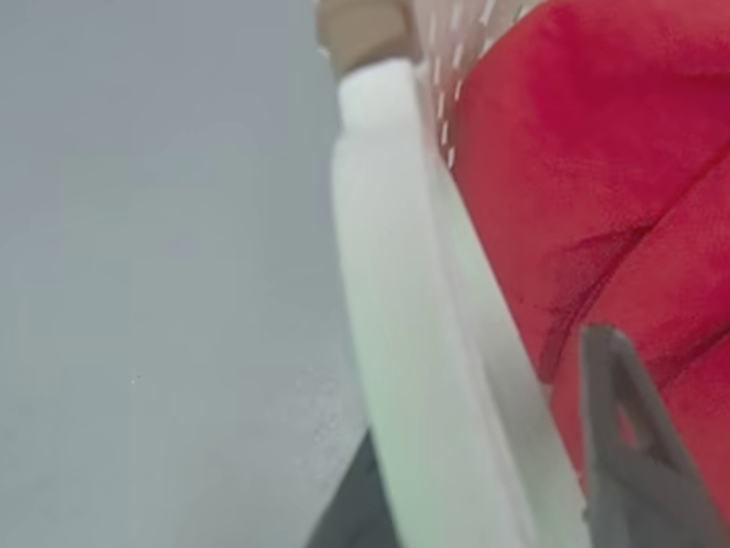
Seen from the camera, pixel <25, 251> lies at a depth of 27.5 cm.
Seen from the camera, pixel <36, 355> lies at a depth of 27.0 cm.
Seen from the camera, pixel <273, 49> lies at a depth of 28.3 cm.
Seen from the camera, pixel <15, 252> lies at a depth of 27.6 cm.
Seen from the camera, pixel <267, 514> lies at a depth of 25.7 cm.
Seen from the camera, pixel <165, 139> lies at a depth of 27.9 cm.
